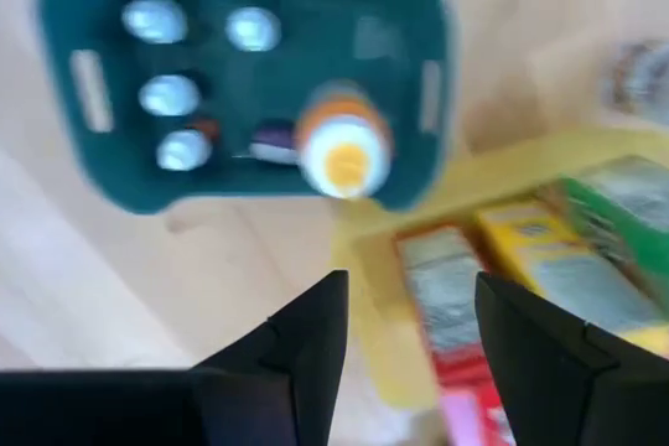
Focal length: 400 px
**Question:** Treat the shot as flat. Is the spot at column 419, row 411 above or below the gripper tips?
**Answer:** Below.

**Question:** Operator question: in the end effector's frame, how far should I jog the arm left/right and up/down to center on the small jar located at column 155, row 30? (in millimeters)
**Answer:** 102 millimeters left, 72 millimeters up.

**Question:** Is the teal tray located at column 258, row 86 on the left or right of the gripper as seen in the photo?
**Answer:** Left.

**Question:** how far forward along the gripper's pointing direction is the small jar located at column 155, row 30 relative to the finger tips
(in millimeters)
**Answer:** 85 millimeters.

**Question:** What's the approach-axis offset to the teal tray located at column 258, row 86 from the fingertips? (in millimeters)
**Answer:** 130 millimeters.

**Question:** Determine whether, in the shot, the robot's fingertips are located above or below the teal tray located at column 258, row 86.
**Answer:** Below.

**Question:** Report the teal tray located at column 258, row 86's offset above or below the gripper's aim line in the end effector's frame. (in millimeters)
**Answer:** 48 millimeters up.

